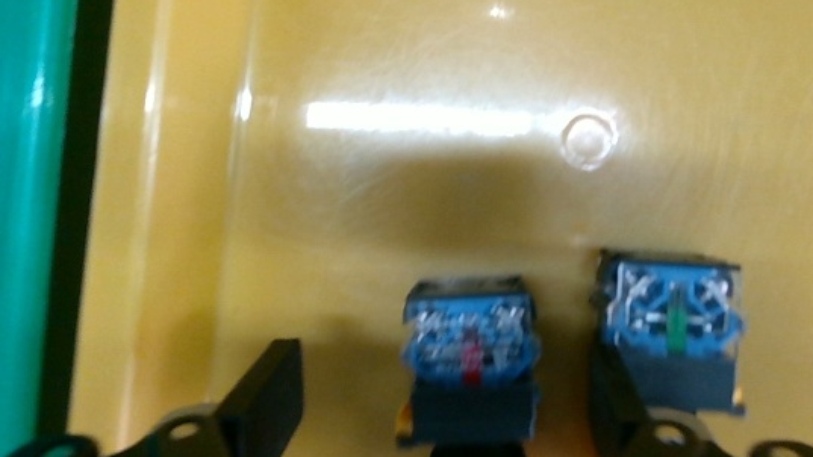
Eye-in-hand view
**Question:** From what the wrist cam shows, up or down to be dead-on the yellow tray seen at (x=442, y=29)? Format: JSON
**Answer:** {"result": "up"}

**Question:** The yellow tray seen at (x=442, y=29) — how far ahead of the fingertips along the approach axis? Measure in centimetres. Roughly is fine. Format: JSON
**Answer:** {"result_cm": 3}

